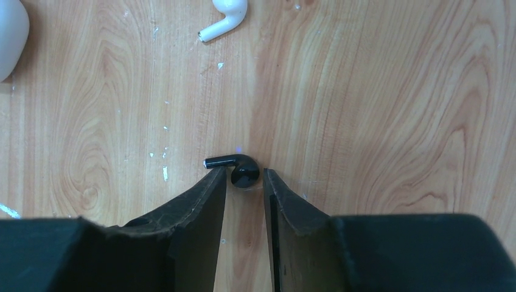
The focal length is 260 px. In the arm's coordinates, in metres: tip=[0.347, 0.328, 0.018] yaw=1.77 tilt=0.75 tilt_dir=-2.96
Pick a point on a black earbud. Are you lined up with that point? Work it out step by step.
Black earbud: at (246, 171)
Going straight down, the gripper lands at: (244, 175)
Offset right in the picture ≈ 0.002 m
Offset up in the picture ≈ 0.003 m
Picture right, in the arm's axes = (cos(yaw), sin(yaw)) = (cos(1.77), sin(1.77)) = (-0.198, 0.980)
Picture up, in the arm's axes = (-sin(yaw), cos(yaw)) = (-0.980, -0.198)
Move = offset right × picture right + offset up × picture up = 0.002 × (-0.198, 0.980) + 0.003 × (-0.980, -0.198) = (-0.003, 0.001) m
Goal = tip + move = (0.347, 0.328) + (-0.003, 0.001) = (0.344, 0.329) m
Length of the move = √((-0.003)² + 0.001²) = 0.003 m
Lined up (within 0.02 m)? 0.003 < 0.02, so yes
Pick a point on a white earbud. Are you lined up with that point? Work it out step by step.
White earbud: at (235, 11)
Going straight down, the gripper lands at: (244, 175)
Offset right in the picture ≈ -0.003 m
Offset up in the picture ≈ 0.087 m
Picture right, in the arm's axes = (cos(yaw), sin(yaw)) = (cos(1.77), sin(1.77)) = (-0.198, 0.980)
Picture up, in the arm's axes = (-sin(yaw), cos(yaw)) = (-0.980, -0.198)
Move = offset right × picture right + offset up × picture up = -0.003 × (-0.198, 0.980) + 0.087 × (-0.980, -0.198) = (-0.085, -0.020) m
Goal = tip + move = (0.347, 0.328) + (-0.085, -0.020) = (0.262, 0.308) m
Length of the move = √((-0.085)² + (-0.020)²) = 0.087 m
Lined up (within 0.02 m)? 0.087 ≥ 0.02, so no
